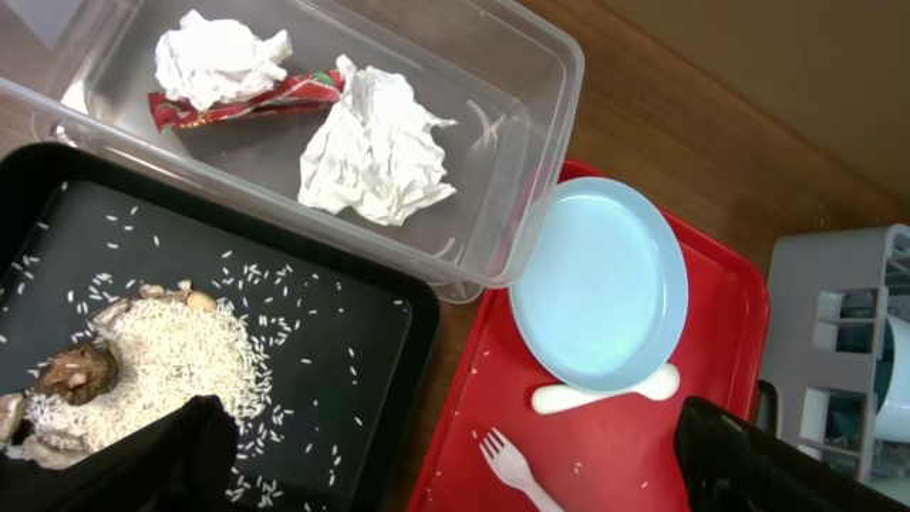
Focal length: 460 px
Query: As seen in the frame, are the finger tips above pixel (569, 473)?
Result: Yes.
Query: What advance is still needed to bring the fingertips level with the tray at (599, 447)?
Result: 21.2 cm.
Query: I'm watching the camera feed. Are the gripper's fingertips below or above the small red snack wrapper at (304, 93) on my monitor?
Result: In the picture, the gripper's fingertips are below the small red snack wrapper at (304, 93).
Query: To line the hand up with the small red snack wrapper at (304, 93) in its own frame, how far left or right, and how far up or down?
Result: You'd move 10.6 cm to the left and 3.4 cm up.
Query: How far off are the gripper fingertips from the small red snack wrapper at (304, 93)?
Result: Roughly 29.3 cm.
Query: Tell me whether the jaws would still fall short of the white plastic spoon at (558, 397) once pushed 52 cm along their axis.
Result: no
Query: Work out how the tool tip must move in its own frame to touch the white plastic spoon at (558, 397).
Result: Measured from the fingertips in gripper coordinates, the white plastic spoon at (558, 397) lies 8.5 cm to the right, 19.9 cm down and 22.0 cm forward.
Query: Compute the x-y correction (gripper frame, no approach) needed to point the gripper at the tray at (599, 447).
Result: Aligning the claw with the tray at (599, 447) in the gripper frame takes 12.4 cm to the right and 24.8 cm down.
